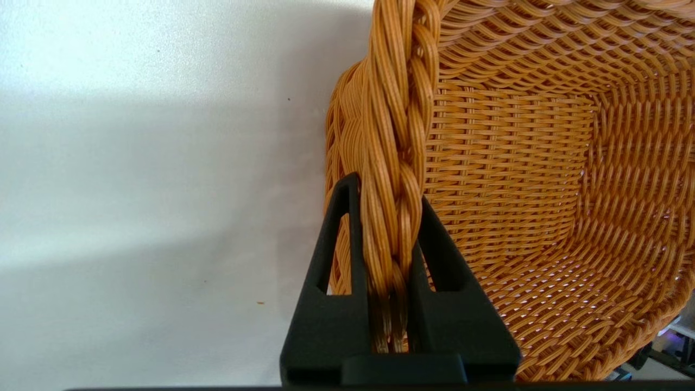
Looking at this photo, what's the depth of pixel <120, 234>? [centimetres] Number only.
13.2

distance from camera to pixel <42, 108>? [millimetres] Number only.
111

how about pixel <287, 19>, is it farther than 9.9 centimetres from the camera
Yes.

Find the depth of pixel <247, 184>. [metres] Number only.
0.154

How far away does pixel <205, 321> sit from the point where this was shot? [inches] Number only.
6.3

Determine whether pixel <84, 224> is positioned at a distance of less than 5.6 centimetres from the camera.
No.

